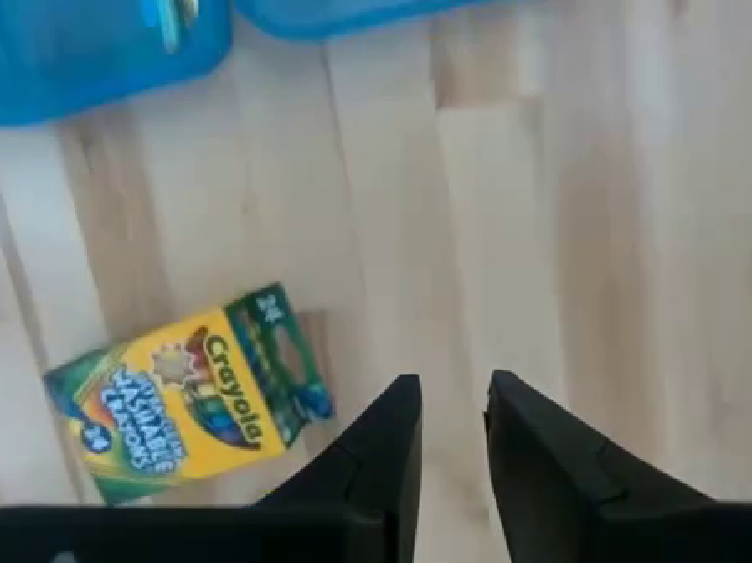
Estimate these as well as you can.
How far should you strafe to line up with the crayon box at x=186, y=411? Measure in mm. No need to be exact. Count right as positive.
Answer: -108
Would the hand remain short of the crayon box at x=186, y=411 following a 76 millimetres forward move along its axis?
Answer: Yes
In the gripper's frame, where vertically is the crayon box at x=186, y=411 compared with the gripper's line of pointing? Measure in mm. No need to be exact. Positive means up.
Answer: -76
